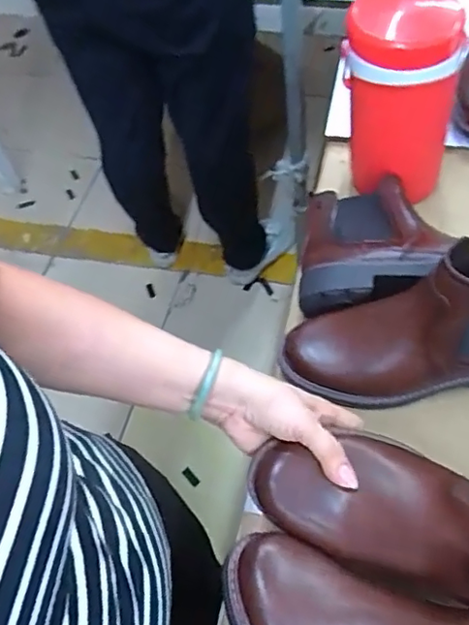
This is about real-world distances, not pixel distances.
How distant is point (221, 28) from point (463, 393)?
2.411 feet

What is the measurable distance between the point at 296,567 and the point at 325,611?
37 mm

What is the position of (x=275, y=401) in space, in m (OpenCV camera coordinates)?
(0.034, 0.068, 0.446)

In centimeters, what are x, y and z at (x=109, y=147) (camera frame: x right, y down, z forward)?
(-27.0, -36.4, 126.1)

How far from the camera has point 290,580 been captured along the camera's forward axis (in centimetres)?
43.1

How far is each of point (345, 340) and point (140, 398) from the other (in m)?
0.215

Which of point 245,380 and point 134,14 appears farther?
point 134,14

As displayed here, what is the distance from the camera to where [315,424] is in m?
0.440

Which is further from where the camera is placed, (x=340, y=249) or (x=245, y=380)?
(x=340, y=249)

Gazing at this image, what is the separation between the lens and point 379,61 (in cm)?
54.0

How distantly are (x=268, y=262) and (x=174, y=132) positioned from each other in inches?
20.69

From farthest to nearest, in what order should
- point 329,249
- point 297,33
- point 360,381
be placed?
point 297,33 → point 329,249 → point 360,381

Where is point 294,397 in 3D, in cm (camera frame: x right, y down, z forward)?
(4.9, 6.7, 45.5)

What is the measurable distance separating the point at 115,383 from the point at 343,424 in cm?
19.3

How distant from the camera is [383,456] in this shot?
458 mm

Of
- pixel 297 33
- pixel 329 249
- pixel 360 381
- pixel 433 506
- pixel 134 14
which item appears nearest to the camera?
pixel 433 506

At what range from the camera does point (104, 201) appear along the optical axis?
184.8cm

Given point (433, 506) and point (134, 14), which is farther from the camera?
point (134, 14)

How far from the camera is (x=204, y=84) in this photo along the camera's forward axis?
1039 millimetres

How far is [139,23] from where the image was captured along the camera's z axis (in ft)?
3.215

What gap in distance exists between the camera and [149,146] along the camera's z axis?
1.241 metres

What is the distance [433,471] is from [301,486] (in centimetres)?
10.6

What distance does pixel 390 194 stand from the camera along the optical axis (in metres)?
0.624
